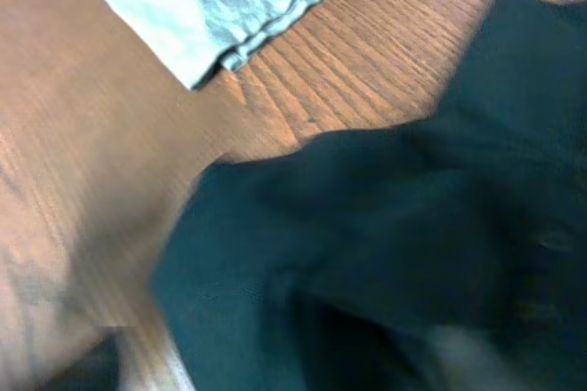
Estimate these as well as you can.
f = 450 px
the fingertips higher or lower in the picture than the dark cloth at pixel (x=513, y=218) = lower
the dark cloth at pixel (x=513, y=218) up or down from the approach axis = down
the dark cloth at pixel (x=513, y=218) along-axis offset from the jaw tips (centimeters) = 14.3
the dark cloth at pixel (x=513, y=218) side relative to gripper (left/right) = right
